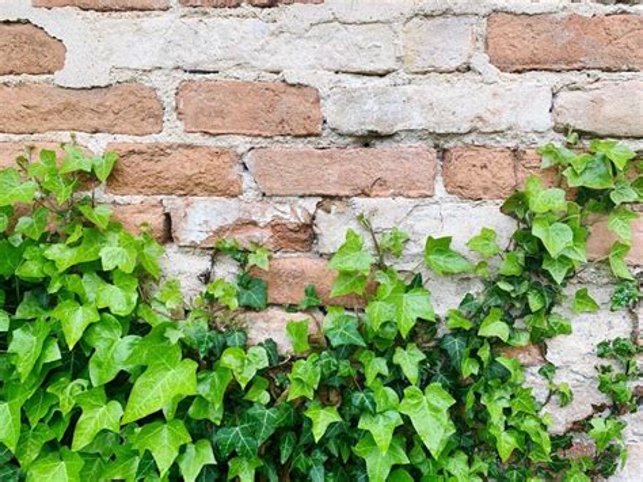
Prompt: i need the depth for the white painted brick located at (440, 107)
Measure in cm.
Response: 109.1 centimetres or so.

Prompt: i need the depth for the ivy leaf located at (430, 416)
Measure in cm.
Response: 106.5 centimetres or so.

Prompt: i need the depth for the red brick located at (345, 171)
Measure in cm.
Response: 110.2 centimetres or so.

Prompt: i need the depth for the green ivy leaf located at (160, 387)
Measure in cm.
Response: 105.5 centimetres or so.

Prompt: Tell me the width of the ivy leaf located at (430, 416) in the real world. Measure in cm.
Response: Around 5.4 centimetres across.

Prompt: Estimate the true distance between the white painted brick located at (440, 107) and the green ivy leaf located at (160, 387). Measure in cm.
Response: Looks like 45.0 centimetres.

